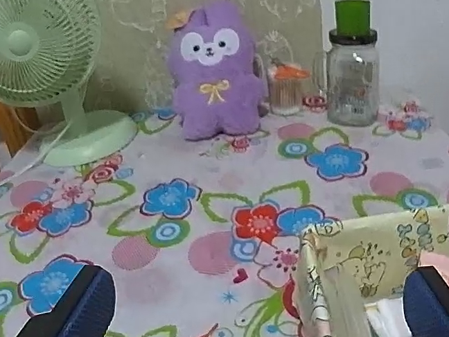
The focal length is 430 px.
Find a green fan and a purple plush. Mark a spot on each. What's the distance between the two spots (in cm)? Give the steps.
Green fan: pixel (28, 19), depth ≈ 46.1 cm
Purple plush: pixel (217, 97), depth ≈ 61.5 cm
Difference across the image ≈ 24.5 cm
Depth difference = 61.5 - 46.1 = 15.4 cm
Straight-line distance = √(difference across the image² + depth difference²) = √(24.5² + 15.4²) = 28.9 cm
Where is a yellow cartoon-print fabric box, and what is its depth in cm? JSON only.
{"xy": [371, 256], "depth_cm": 30.1}
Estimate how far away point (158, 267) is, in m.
0.41
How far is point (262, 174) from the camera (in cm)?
54.0
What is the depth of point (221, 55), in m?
0.62
